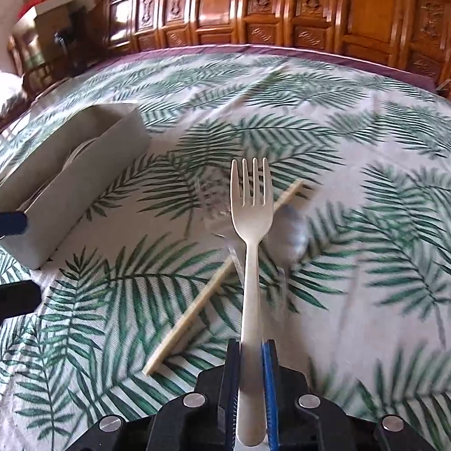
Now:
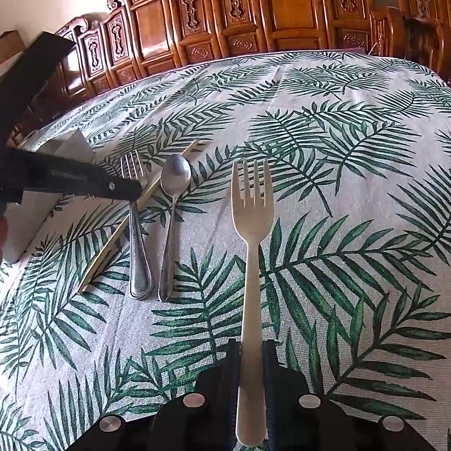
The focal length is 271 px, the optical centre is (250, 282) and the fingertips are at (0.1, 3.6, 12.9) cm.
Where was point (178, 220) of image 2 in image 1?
[291, 309]
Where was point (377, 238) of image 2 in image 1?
out of view
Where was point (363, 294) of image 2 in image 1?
[450, 433]
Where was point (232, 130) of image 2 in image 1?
[344, 179]
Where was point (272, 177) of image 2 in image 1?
[395, 276]
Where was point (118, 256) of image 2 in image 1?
[206, 336]
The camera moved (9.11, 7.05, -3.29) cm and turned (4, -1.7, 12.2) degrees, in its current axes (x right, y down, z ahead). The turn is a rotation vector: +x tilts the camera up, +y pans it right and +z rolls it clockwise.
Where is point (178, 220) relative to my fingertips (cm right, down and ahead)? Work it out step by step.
Same point in image 1: (291, 309)
Lens distortion: small
Without the rotation = (291, 309) rotated by (-4, 1.7, -12.2) degrees = (306, 318)
Parallax in x = 306 − 178 = 128 px
Pixels from centre = 306 − 250 = 56 px
Depth = (focal length × move right − pixels from centre × move ahead) / parallax = (271 × 9.11 − 56 × (-3.29)) / 128 = (2468.81 − (-184.24)) / 128 = 2653.05 / 128 = 20.7 cm
Right of the camera ≈ -5.8 cm
Down from the camera ≈ -4.9 cm
From the fingertips = (right, down, depth) − fingertips = (-5.8, -4.9, 20.7) − (0.1, 3.6, 12.9) = (-5.9, -8.5, 7.8) cm
Between the fingers? no
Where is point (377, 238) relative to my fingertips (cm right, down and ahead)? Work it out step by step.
Same point in image 1: out of view, so can't triangulate
Depth ≈ 15.9 cm
Right of the camera ≈ 8.1 cm
Down from the camera ≈ -2.8 cm
From the fingertips = (right, down, depth) − fingertips = (8.1, -2.8, 15.9) − (0.1, 3.6, 12.9) = (8.0, -6.4, 3.0) cm
Between the fingers? no
